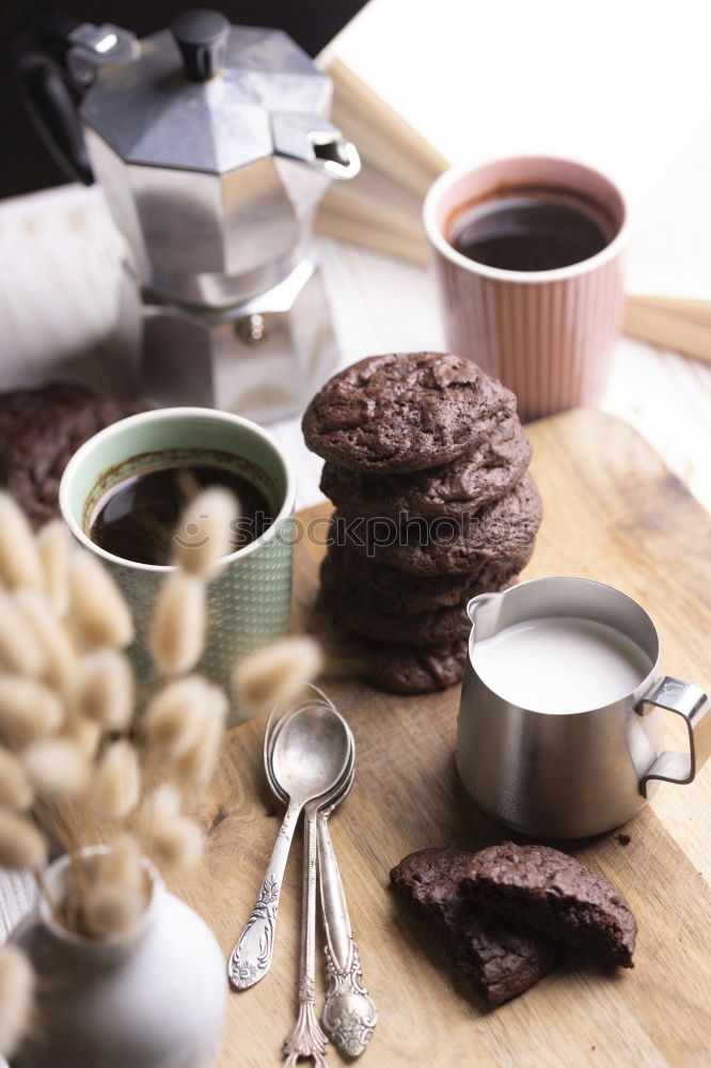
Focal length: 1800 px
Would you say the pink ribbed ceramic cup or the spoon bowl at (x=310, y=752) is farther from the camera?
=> The pink ribbed ceramic cup is further away.
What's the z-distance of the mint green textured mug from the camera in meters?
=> Roughly 0.569 metres.
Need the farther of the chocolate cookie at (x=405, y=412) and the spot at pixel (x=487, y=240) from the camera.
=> It's the spot at pixel (x=487, y=240).
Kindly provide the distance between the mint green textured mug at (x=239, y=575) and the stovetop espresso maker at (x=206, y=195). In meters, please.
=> Approximately 0.168 metres.
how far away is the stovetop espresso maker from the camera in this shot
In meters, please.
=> It's roughly 0.664 metres from the lens.
